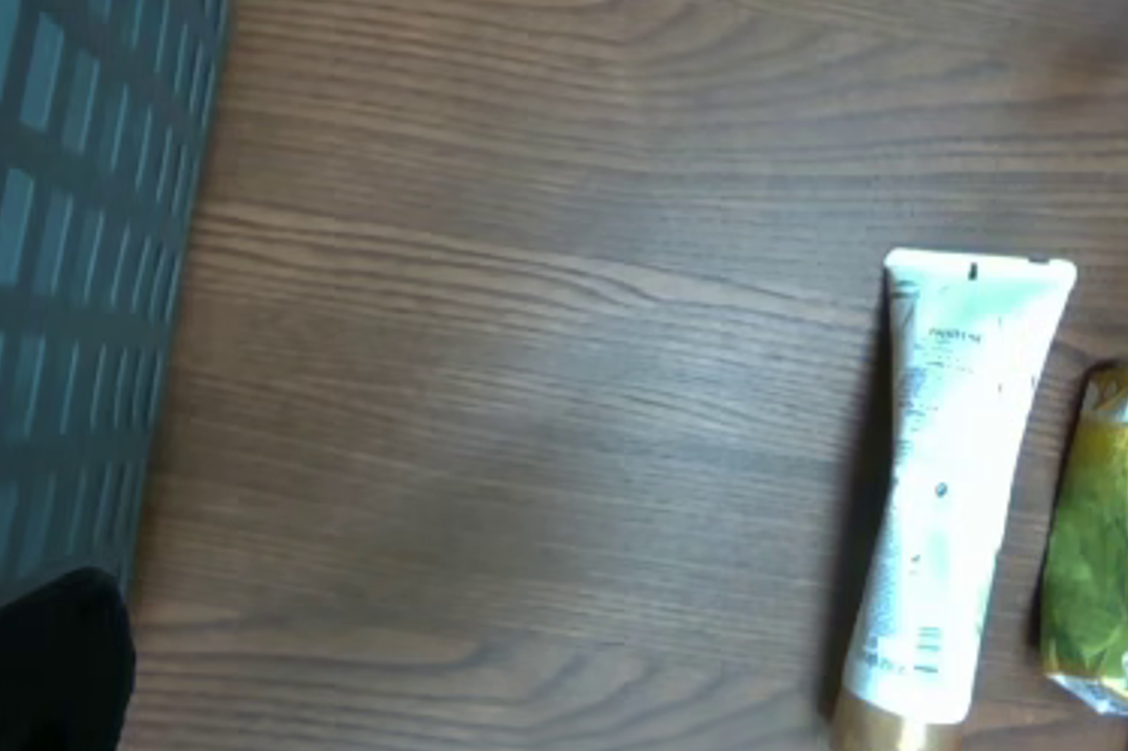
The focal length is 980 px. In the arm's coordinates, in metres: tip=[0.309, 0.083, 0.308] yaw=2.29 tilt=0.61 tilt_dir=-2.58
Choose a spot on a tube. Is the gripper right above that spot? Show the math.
Tube: pixel (975, 303)
Where the gripper would land: (542, 469)
Gap right in the image ≈ 0.173 m
Gap up in the image ≈ 0.068 m
Image right, in the arm's axes = (cos(yaw), sin(yaw)) = (cos(2.29), sin(2.29)) = (-0.659, 0.752)
Image up, in the arm's axes = (-sin(yaw), cos(yaw)) = (-0.752, -0.659)
Move = gap right × image right + gap up × image up = 0.173 × (-0.659, 0.752) + 0.068 × (-0.752, -0.659) = (-0.165, 0.085) m
Goal = tip + move = (0.309, 0.083) + (-0.165, 0.085) = (0.144, 0.168) m
Distance to move = √((-0.165)² + 0.085²) = 0.186 m
Lined up (within 0.02 m)? 0.186 ≥ 0.02, so no
